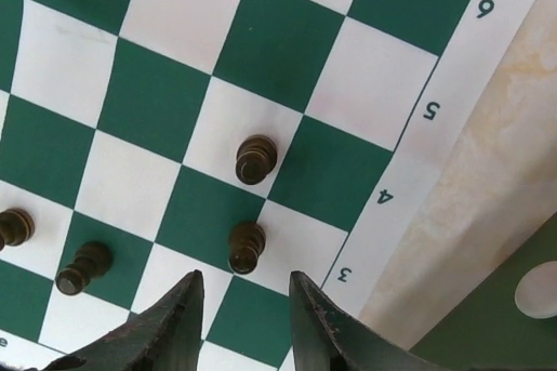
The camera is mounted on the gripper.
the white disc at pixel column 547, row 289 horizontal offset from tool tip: right 9.9 cm
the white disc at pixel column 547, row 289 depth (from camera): 13.7 cm
